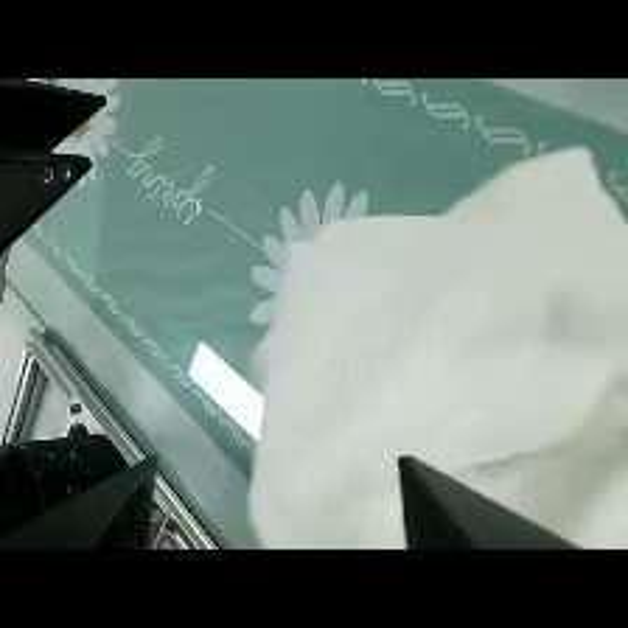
[request] How do the surface at (74, 245) and the surface at (430, 292) compare, which is closer to the camera?
(A) the surface at (74, 245)
(B) the surface at (430, 292)
[reply] B
[request] Determine whether the surface at (141, 113) is positioned at a distance of less than 1000 millimetres from the camera.
(A) No
(B) Yes
[reply] B
[request] How far back from the lens is the surface at (363, 413)?
(A) 365 millimetres
(B) 2223 millimetres
(C) 1218 millimetres
(D) 667 millimetres
[reply] A
[request] How far apart are the surface at (141, 113) and the surface at (430, 292) in real space, point to point?
(A) 310 millimetres
(B) 634 millimetres
[reply] A
[request] So how far is the surface at (74, 245) from the surface at (449, 486)?
(A) 741 millimetres
(B) 509 millimetres
(C) 1081 millimetres
(D) 349 millimetres
[reply] B
[request] How far off is the surface at (214, 133) from whoever took this picture?
(A) 224 millimetres
(B) 457 millimetres
[reply] B
